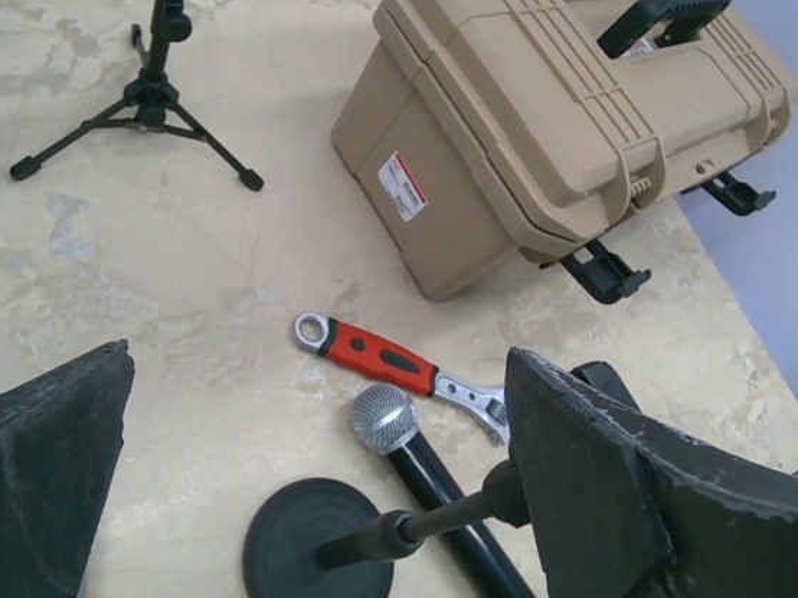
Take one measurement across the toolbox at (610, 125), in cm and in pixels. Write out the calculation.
Actual size ≈ 45.3 cm
Edge pixels: (334, 125), (787, 125)
Size in the image = 787 − 334 = 453 px
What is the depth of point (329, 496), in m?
0.459
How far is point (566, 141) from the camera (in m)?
0.420
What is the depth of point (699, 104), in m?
0.527
